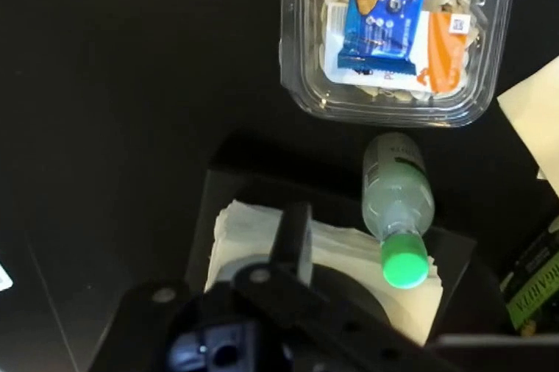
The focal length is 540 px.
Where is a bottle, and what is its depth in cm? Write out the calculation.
Position in the image: (398, 206)
Edge pixels: (363, 219), (433, 202)
Apparent size = sqrt((433 - 363)^2 + (219 - 202)^2) = 72 px
True size ≈ 4.5 cm
Distance from the camera = focal length * true size / apparent size = 540 * 4.5 / 72 = 33.8 cm
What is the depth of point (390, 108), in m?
0.36
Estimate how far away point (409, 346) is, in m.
0.09
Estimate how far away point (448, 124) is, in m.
0.36
